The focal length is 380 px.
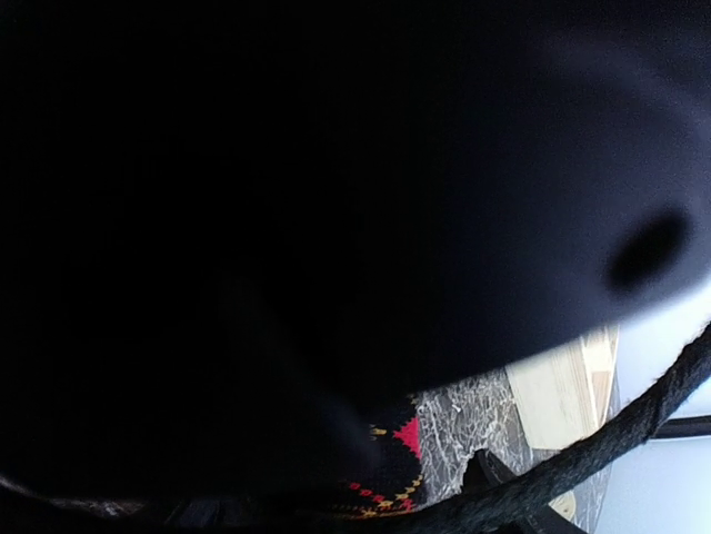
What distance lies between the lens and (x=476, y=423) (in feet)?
0.620

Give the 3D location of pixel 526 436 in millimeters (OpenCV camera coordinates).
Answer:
(131, 123, 237)

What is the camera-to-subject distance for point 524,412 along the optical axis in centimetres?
23.5

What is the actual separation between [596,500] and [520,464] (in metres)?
0.376

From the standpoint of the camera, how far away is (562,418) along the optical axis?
0.217 meters

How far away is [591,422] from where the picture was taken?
20.1cm

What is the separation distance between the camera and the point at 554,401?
8.44 inches

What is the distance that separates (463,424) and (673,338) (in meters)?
0.607

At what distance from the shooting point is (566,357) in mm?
197

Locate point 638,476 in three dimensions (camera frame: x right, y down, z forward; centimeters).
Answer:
(52.1, 37.2, 46.6)

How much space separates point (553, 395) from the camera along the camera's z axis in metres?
0.214

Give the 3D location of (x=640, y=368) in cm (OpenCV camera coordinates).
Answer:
(56.5, 19.5, 55.9)

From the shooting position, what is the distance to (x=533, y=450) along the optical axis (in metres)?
0.242

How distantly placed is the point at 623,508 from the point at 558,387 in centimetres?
51.0

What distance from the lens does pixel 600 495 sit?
43.4 cm

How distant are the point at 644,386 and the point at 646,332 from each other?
0.140 metres
